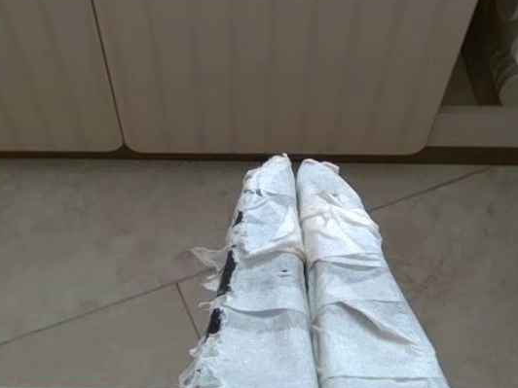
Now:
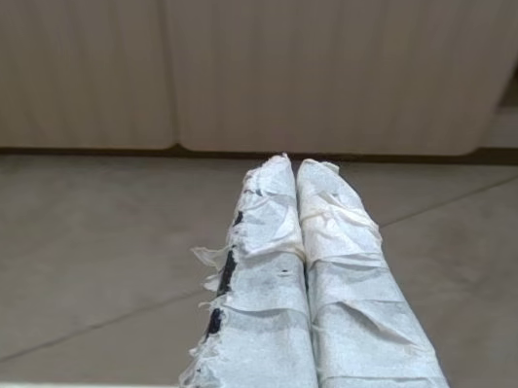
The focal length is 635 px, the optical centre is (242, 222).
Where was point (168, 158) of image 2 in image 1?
[117, 161]
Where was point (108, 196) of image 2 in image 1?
[57, 199]
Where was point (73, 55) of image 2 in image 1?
[10, 58]
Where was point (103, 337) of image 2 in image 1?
[46, 341]
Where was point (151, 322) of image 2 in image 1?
[95, 325]
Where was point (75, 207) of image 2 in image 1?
[23, 210]
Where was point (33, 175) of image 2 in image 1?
out of view
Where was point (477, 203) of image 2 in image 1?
[427, 202]
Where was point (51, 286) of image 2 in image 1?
out of view
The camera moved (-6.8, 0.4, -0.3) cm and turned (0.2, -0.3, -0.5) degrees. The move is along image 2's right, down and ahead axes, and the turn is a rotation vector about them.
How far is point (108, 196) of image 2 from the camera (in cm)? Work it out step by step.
Same point in image 1: (57, 199)
Lens distortion: small
Corrected for the turn = (57, 199) rotated by (-0.2, 0.3, 0.5) degrees = (61, 200)
Shift in x = 61 - 108 = -47 px
Pixels from centre = 61 - 242 = -181 px
Depth = (focal length * move right - pixels from centre * move ahead) / shift = (635 * (-6.8) - (-181) * (-0.3)) / (-47) = (-4318 - 54.3) / (-47) = -4372.3 / (-47) = 93.0 cm
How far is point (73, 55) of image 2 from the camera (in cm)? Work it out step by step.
Same point in image 1: (10, 58)
Lens distortion: small
Corrected for the turn = (10, 58) rotated by (-0.2, 0.3, 0.5) degrees = (15, 59)
Shift in x = 15 - 73 = -58 px
Pixels from centre = 15 - 242 = -227 px
Depth = (focal length * move right - pixels from centre * move ahead) / shift = (635 * (-6.8) - (-227) * (-0.3)) / (-58) = (-4318 - 68.1) / (-58) = -4386.1 / (-58) = 75.6 cm
